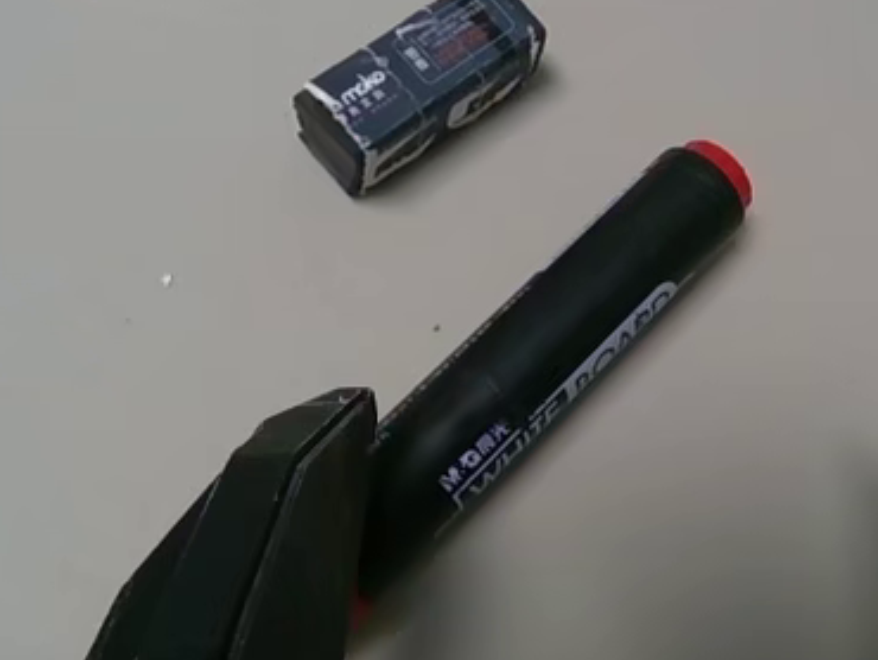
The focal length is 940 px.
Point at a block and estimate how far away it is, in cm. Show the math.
Location: (418, 89)
Endpoints: (313, 153), (527, 8)
Apparent size = √((527 − 313)² + (153 − 8)²) = 258 px
Real size ≈ 4.5 cm
Distance = focal length × real size / apparent size = 940 × 4.5 / 258 = 16.4 cm
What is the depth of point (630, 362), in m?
0.158
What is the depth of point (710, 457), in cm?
15.3
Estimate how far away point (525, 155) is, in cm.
16.6
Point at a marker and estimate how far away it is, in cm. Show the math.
Location: (539, 354)
Endpoints: (493, 316), (575, 402)
Apparent size = √((575 − 493)² + (402 − 316)²) = 119 px
Real size ≈ 1.9 cm
Distance = focal length × real size / apparent size = 940 × 1.9 / 119 = 15.0 cm
